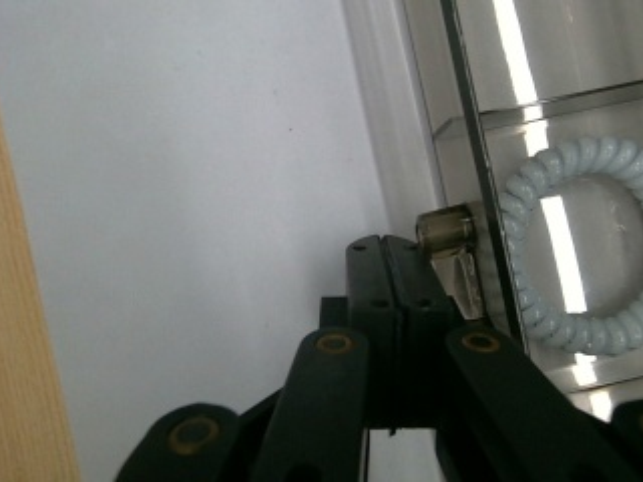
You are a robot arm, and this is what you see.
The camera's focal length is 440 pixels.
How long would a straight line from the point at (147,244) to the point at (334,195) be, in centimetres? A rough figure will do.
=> ~5 centimetres
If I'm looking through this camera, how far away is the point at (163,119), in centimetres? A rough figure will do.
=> ~11 centimetres
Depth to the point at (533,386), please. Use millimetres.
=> ~57 millimetres
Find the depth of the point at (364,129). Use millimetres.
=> ~110 millimetres
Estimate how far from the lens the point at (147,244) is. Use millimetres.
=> ~110 millimetres
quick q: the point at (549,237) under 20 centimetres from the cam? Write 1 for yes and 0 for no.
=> 1
